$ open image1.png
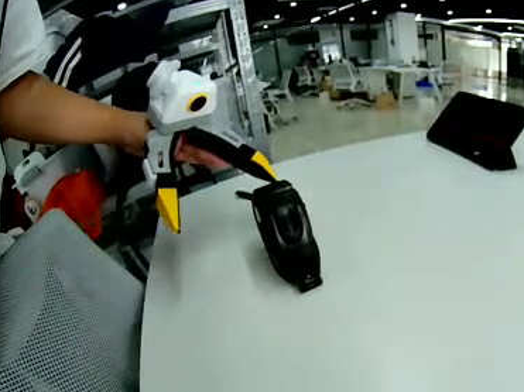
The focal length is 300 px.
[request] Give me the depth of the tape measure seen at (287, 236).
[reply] Around 266 mm.
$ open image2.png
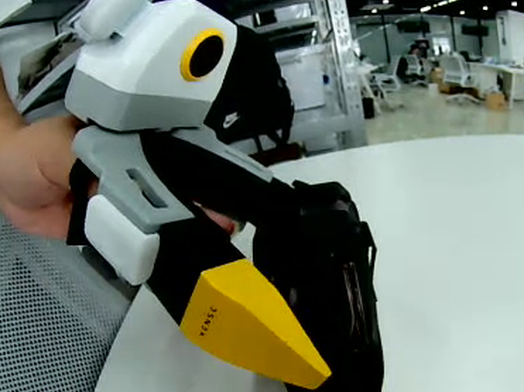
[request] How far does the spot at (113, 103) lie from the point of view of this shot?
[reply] Around 104 mm.
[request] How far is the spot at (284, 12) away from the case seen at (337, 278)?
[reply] Around 1998 mm.
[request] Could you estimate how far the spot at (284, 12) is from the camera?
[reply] Around 1677 mm.
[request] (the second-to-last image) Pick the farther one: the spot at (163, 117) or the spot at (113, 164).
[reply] The spot at (113, 164).
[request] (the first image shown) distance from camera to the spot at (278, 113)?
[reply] Around 3987 mm.
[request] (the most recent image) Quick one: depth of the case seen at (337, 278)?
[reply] Around 101 mm.
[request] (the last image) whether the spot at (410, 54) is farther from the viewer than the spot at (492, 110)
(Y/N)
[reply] Y.
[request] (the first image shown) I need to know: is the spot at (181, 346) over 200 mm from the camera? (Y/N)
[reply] Y.
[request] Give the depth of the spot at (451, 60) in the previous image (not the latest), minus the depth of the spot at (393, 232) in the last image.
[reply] 4108 mm.
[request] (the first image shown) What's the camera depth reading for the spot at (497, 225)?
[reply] Around 282 mm.
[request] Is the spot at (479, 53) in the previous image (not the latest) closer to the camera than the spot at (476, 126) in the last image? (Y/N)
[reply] N.
